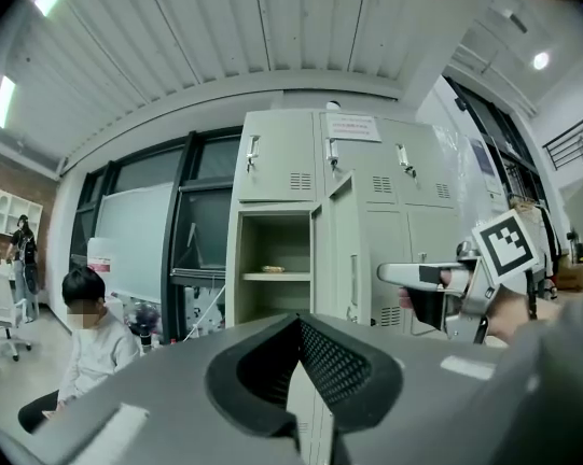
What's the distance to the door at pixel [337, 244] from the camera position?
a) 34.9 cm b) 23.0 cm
a

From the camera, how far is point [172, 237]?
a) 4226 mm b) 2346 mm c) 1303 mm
c

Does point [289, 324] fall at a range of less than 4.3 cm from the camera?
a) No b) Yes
a

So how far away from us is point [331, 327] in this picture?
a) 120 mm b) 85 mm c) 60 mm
b

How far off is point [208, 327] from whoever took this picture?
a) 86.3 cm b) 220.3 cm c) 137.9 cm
c

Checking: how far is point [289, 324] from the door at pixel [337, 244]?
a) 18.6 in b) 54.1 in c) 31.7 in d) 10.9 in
d

